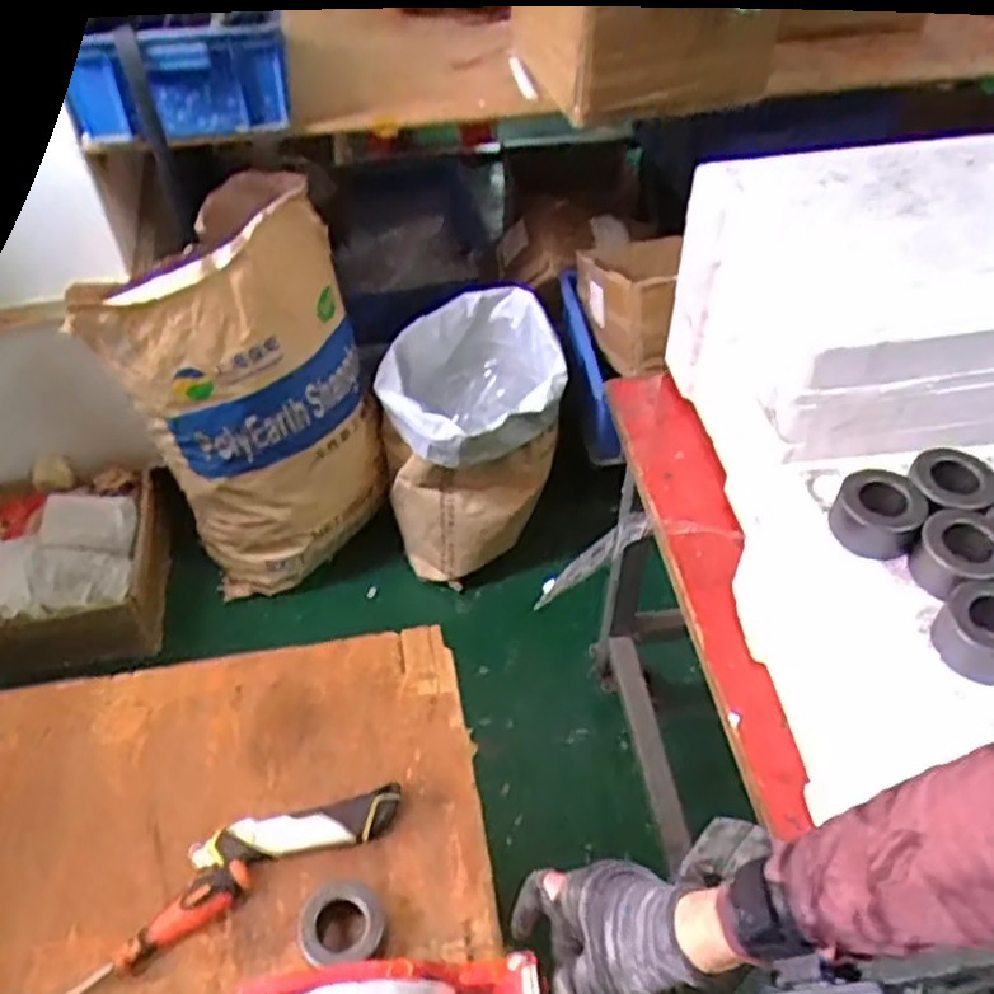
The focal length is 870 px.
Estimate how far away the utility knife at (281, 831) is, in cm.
69.5
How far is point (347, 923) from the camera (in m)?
0.615
